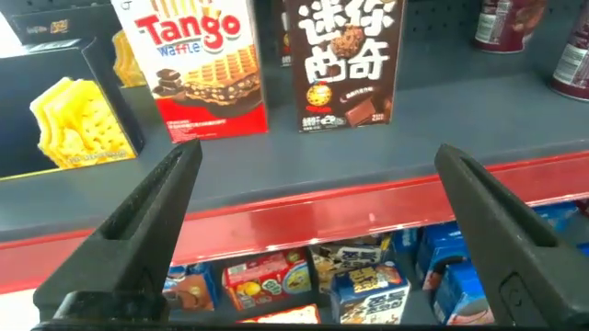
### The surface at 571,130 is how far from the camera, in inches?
10.5 inches

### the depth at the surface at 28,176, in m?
0.279 meters

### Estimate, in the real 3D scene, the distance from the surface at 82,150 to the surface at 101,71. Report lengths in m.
0.078 meters

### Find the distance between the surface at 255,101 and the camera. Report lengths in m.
0.280 meters

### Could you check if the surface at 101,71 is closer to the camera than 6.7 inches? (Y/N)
N

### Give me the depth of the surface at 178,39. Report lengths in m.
0.239 meters

